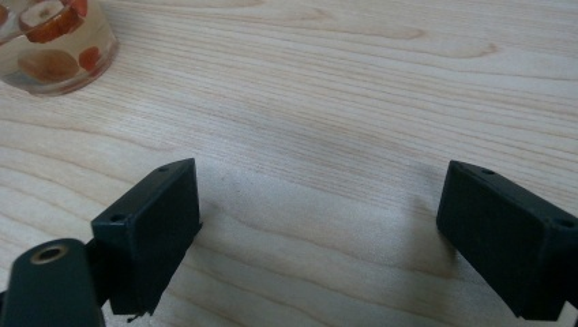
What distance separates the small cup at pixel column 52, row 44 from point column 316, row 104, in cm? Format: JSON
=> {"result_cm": 10}
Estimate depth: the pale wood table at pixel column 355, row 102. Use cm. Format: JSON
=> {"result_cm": 13}
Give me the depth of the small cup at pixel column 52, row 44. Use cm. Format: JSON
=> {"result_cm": 11}
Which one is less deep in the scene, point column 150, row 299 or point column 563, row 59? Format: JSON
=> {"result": "point column 150, row 299"}
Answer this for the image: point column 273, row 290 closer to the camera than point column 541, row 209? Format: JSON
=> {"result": false}
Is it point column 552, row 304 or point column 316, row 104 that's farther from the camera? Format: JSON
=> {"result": "point column 316, row 104"}
